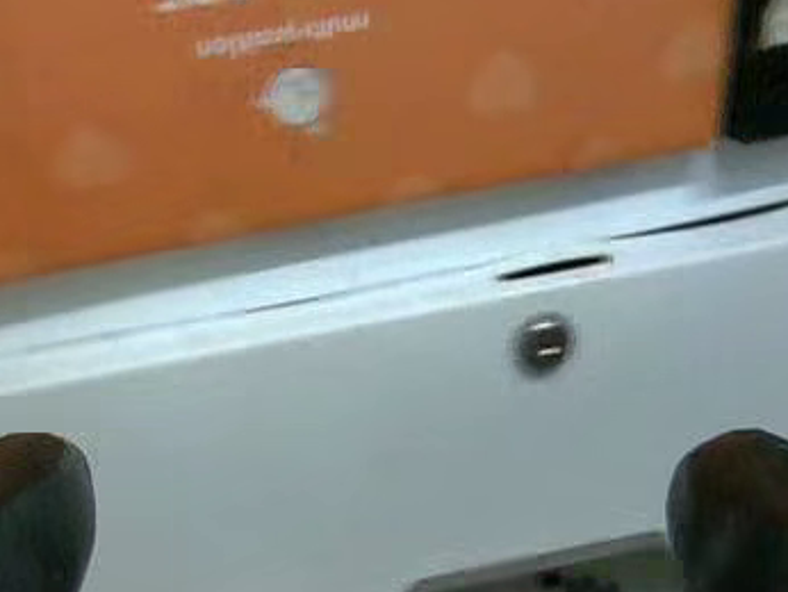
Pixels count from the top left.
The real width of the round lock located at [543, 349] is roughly 2.0cm.
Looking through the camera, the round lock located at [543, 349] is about 32.0cm away.
